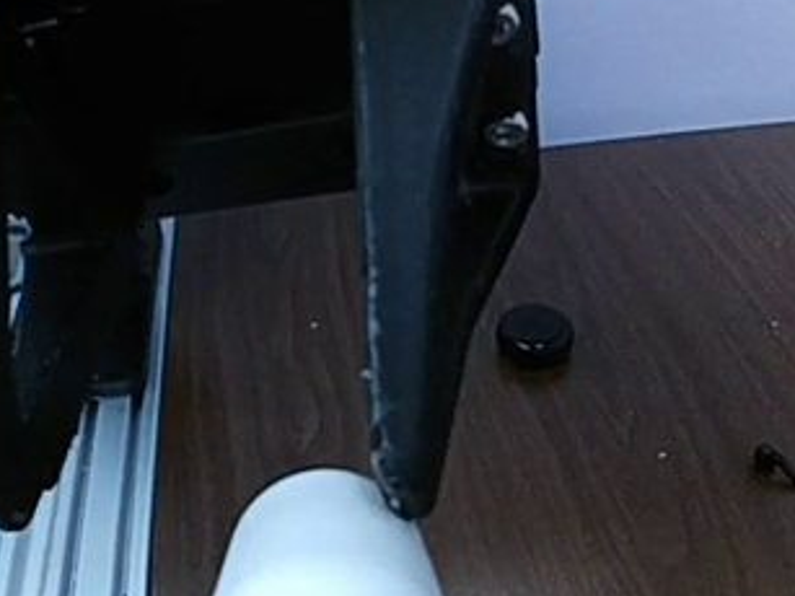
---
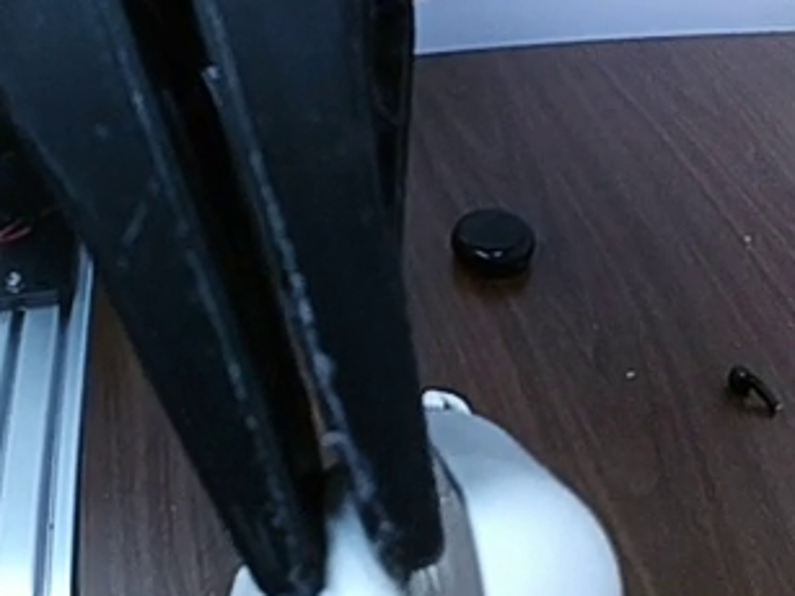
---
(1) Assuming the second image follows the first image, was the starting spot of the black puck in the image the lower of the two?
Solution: yes
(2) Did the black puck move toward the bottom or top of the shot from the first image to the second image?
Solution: top
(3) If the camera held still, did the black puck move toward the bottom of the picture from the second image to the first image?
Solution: yes
